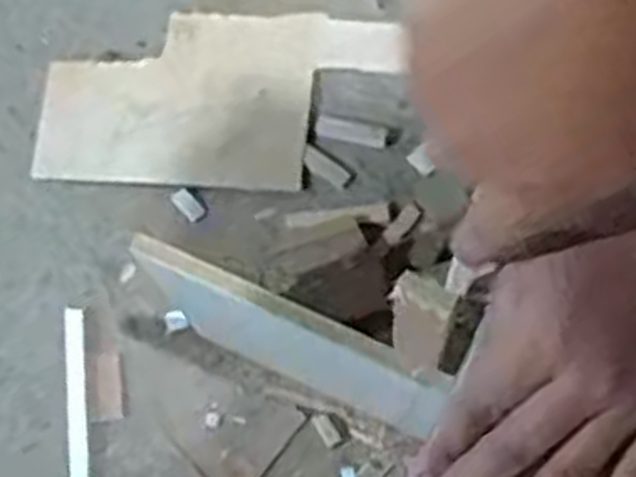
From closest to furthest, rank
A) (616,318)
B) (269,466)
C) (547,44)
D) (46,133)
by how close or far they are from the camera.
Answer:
(547,44) → (616,318) → (269,466) → (46,133)

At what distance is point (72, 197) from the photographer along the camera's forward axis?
1.254 metres

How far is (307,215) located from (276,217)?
38 mm

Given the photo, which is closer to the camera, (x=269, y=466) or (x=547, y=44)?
(x=547, y=44)

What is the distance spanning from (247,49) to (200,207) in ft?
0.705

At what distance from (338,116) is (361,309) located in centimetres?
24.6

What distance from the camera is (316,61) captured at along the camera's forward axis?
1291 mm

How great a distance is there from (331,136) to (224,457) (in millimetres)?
400

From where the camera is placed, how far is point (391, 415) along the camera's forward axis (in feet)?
3.778

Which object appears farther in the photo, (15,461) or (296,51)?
(296,51)

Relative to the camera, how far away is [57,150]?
4.186ft

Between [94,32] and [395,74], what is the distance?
1.249 feet

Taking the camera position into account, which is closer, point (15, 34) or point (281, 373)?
point (281, 373)

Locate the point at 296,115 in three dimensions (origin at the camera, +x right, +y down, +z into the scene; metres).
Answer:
(-0.026, -0.149, 1.275)

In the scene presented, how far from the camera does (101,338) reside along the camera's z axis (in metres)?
1.189

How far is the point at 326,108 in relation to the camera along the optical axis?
127.3 cm

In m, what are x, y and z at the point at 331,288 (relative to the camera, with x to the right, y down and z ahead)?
(0.015, 0.056, 1.188)

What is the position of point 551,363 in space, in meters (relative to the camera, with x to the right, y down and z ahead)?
(0.089, 0.048, 0.394)

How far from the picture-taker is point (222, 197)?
1.246 metres

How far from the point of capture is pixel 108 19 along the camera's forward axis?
52.31 inches

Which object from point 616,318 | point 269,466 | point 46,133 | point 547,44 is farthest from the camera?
point 46,133

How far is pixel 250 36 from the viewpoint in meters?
1.314

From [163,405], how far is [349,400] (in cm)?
21.1
